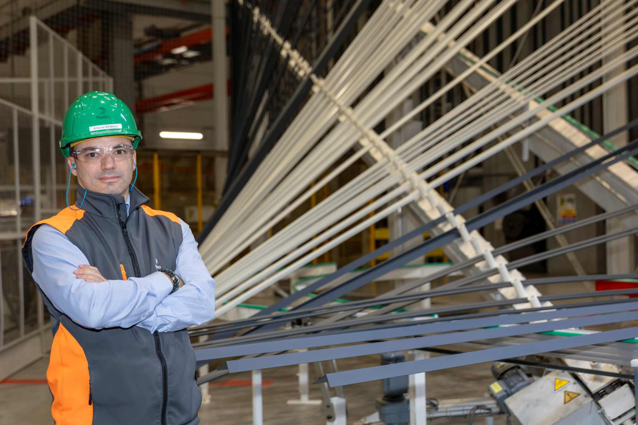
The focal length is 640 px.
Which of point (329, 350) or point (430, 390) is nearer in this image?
point (329, 350)

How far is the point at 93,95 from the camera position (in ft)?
4.81

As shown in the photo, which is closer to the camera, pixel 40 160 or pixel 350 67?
pixel 350 67

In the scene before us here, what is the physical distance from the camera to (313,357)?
143cm

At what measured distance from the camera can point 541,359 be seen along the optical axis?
2.61 m

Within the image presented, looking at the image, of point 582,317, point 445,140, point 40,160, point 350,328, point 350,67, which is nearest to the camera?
point 582,317

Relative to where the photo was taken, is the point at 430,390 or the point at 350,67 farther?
the point at 430,390

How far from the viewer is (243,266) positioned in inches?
104

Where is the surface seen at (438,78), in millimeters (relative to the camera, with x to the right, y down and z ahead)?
(1803, -2028, 9664)

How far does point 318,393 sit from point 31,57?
3.48 m

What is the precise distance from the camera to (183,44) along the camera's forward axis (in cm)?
1362

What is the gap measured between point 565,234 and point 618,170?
7.25 metres

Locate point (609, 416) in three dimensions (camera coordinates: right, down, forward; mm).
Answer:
(985, 693, 2172)

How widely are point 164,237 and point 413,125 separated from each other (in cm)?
378

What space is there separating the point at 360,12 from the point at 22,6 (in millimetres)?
10096

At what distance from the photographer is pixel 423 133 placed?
289 centimetres

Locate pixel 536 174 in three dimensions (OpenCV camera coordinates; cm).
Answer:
(94, -16, 277)

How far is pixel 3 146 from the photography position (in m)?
4.74

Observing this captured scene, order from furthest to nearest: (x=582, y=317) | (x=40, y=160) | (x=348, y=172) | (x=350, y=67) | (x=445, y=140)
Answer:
(x=348, y=172) → (x=40, y=160) → (x=350, y=67) → (x=445, y=140) → (x=582, y=317)

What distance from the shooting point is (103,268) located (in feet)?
4.50

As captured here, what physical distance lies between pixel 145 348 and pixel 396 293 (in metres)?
1.34

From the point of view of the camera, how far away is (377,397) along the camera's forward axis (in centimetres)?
411

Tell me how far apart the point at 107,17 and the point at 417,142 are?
406 inches
